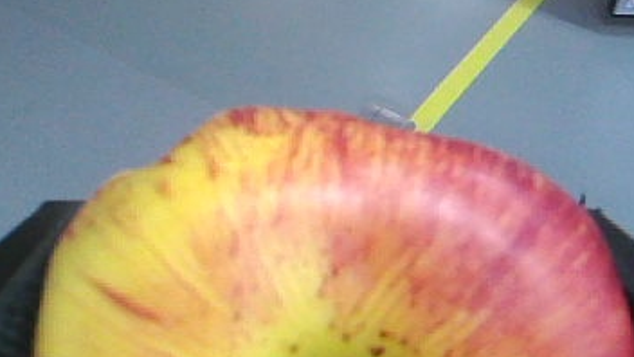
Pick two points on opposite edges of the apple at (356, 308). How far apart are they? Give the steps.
True size ≈ 5.9 cm
Edges: (42, 308), (625, 308)
Size in the image = 625 - 42 = 583 px
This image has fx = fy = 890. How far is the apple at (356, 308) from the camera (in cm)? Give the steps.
Depth = focal length × true size / size in the image = 890 × 5.9 / 583 = 9.0 cm
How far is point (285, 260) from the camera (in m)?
0.09
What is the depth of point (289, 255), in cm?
8.8
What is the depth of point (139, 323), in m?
0.09
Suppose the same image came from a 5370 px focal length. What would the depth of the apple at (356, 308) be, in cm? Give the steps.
Depth = focal length × true size / size in the image = 5370 × 5.9 / 583 = 54.3 cm
